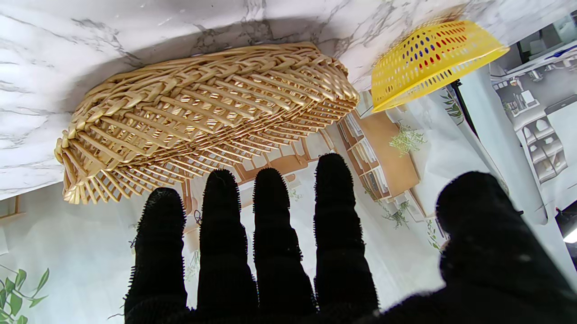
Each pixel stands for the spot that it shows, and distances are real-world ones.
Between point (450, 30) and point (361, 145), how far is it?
70.3 centimeters

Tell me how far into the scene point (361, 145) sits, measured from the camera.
101.2 centimeters

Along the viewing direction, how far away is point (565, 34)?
186.5 centimeters

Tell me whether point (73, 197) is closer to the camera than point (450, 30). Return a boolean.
True

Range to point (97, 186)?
25.3 centimeters

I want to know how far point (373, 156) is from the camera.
100.6 centimeters

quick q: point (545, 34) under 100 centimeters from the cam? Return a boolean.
False

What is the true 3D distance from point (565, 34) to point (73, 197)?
308.6 centimeters

